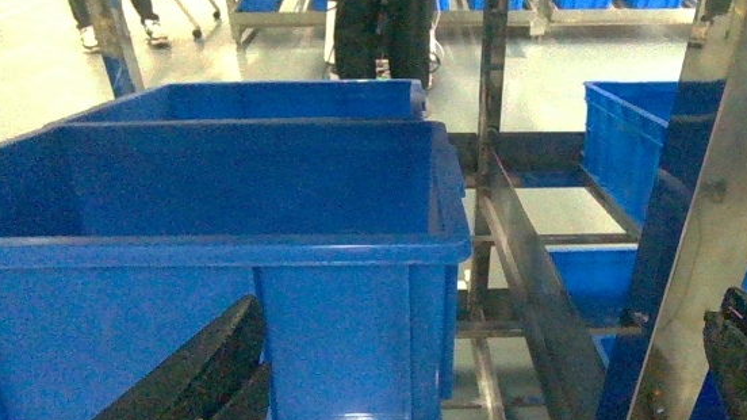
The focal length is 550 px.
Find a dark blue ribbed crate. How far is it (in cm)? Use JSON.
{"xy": [387, 98], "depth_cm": 98.3}
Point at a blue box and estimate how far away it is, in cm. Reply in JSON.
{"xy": [144, 267], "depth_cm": 35.5}
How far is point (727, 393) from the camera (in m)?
0.098
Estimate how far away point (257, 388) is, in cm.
9.8
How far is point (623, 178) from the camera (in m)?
0.856
